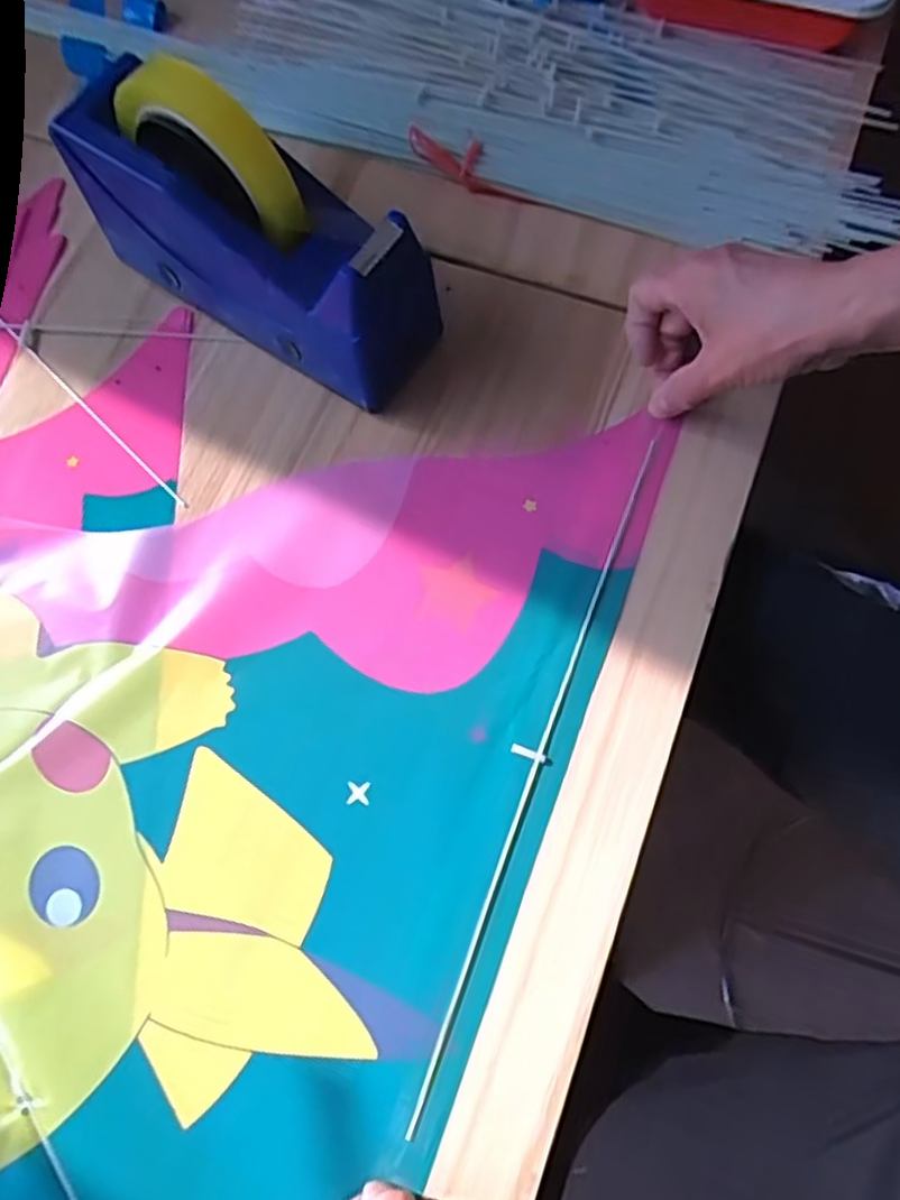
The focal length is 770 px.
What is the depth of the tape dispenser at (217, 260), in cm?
40.8
